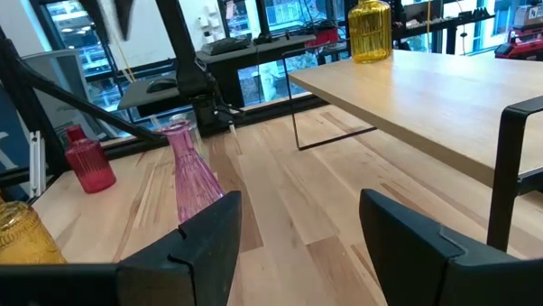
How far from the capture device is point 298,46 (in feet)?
3.826

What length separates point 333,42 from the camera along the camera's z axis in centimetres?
241.0

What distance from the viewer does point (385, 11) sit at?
1.382ft

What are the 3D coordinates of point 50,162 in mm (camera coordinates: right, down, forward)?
(-515, 21, 681)

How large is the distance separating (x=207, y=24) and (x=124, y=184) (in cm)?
293.3

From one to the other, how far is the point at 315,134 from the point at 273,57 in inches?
24.85

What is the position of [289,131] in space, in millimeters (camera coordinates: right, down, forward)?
(42, -49, 663)

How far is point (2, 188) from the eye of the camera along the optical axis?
68.5 centimetres

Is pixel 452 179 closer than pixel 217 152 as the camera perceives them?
Yes

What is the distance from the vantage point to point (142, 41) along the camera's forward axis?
2946 millimetres

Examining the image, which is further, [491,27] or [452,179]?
[491,27]

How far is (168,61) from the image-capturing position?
3.045 metres

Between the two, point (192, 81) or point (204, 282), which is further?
point (192, 81)

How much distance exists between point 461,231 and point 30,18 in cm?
387.1

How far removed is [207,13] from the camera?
306.1cm

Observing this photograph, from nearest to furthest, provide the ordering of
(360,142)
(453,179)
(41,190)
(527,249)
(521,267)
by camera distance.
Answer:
(521,267), (527,249), (453,179), (360,142), (41,190)

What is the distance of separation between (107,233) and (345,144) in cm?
41.9

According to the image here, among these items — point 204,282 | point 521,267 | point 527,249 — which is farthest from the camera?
point 527,249

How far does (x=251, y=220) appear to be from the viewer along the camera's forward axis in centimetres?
39.2

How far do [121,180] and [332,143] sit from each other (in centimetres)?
43.1

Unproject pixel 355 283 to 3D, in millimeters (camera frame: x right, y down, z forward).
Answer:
(80, 123, 274)

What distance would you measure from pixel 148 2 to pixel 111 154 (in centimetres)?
267.7

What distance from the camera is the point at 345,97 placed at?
307 millimetres
